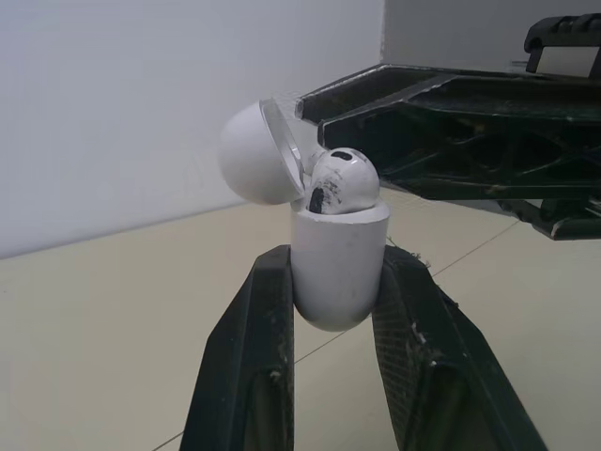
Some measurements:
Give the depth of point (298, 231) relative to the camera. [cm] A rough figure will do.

About 8 cm

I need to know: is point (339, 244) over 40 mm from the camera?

Yes

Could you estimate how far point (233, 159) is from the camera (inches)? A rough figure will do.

About 3 in

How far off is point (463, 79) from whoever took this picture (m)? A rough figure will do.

About 0.08 m

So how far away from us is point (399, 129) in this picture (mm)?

About 80 mm

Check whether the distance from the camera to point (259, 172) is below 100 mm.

Yes

